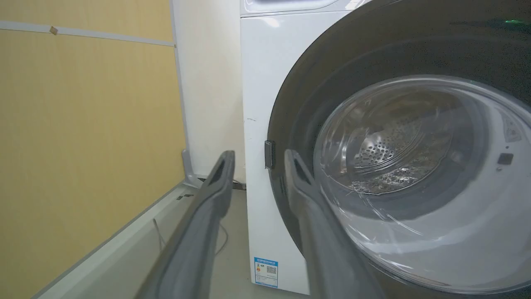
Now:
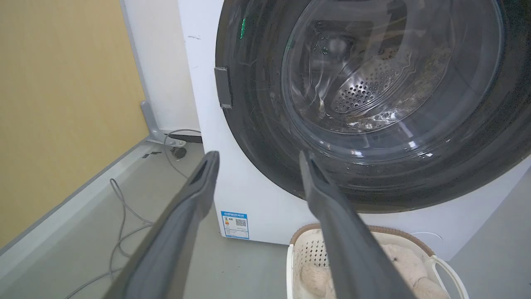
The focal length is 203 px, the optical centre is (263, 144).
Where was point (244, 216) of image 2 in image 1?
[276, 263]
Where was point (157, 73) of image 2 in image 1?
[199, 126]
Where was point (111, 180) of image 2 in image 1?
[152, 220]
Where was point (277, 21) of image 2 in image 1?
[313, 111]
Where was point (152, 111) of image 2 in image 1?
[190, 157]
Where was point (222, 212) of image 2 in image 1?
[255, 258]
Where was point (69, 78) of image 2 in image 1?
[132, 131]
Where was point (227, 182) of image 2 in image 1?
[263, 230]
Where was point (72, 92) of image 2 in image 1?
[133, 142]
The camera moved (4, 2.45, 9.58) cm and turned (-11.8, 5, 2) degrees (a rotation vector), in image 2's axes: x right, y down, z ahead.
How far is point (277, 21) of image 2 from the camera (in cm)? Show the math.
Match in image 1: (313, 111)
Lens distortion: small
With the camera's turn undone = (313, 111) rotated by (11.8, -5, -2) degrees = (295, 65)
Shift in y = 65 - 21 = 44 px
Pixels from centre = 65 - 144 = -79 px
Depth = (focal length * move down - pixels from centre * move ahead) / shift = (203 * 2.45 - (-79) * 9.58) / 44 = (497.35 - (-756.82)) / 44 = 1254.17 / 44 = 28.5 cm
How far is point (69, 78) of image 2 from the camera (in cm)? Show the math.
Match in image 1: (132, 131)
Lens distortion: too large to triangulate
Estimated depth ≈ 63.3 cm
